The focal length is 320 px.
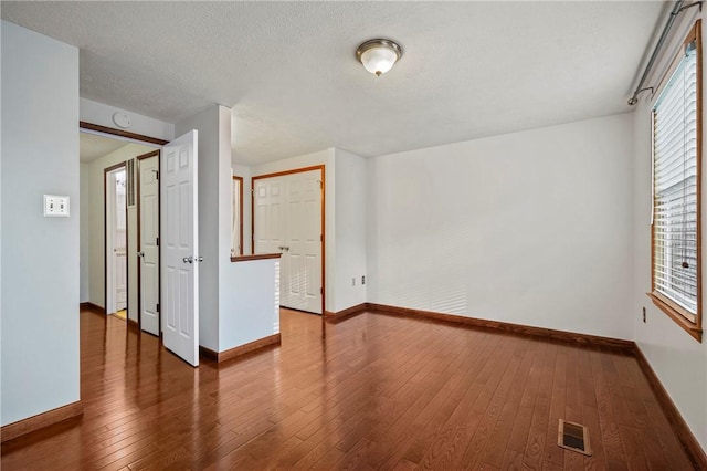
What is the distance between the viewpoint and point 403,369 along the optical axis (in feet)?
8.93

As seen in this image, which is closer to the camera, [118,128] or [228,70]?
[228,70]

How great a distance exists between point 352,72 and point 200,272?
7.41 feet

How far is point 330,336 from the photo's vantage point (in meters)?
3.61

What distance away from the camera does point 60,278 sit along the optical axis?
1.99m

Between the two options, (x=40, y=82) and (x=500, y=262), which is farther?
(x=500, y=262)

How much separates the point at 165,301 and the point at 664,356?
4162 millimetres

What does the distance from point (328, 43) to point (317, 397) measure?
2.31m

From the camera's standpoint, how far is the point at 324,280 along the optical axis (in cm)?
454

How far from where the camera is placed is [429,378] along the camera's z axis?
8.38 ft

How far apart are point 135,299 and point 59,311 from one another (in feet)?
7.09

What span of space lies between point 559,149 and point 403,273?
2.37 metres

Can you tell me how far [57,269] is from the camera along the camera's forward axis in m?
1.98

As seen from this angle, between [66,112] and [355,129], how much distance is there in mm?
2468

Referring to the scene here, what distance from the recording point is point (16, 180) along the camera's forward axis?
5.98 feet

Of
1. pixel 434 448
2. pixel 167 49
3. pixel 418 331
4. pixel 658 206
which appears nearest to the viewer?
pixel 434 448

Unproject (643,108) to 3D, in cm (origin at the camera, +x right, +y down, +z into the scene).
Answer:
(248, -108, 277)

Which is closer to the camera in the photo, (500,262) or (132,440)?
(132,440)

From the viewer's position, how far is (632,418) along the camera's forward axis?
2016 mm

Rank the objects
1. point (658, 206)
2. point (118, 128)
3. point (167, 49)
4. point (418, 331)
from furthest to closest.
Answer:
point (418, 331)
point (118, 128)
point (658, 206)
point (167, 49)

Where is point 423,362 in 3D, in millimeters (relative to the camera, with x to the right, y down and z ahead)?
(624, 1126, 2889)

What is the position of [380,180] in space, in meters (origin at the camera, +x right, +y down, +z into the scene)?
(0.40, -0.81, 4.83)

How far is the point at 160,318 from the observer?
354cm
